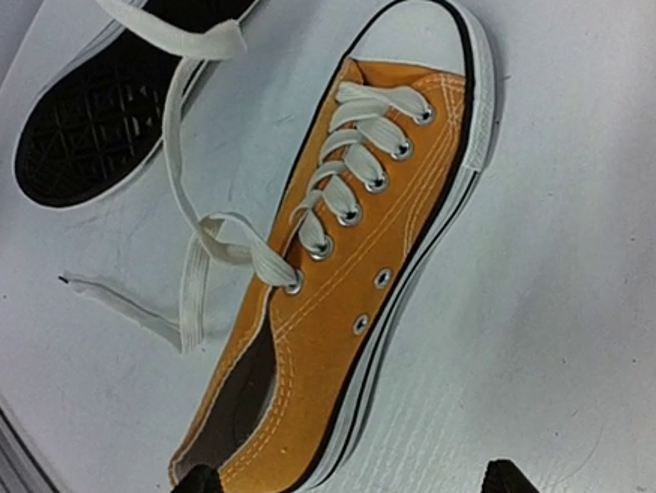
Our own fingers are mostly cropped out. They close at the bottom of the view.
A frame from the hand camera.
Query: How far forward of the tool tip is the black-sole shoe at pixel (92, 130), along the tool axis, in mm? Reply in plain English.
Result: 245 mm in the pointing direction.
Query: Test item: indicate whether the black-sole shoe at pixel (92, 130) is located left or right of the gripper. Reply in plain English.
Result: Pretty sure it's left.
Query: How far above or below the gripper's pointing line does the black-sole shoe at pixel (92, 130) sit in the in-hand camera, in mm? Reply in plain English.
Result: Go 6 mm up.
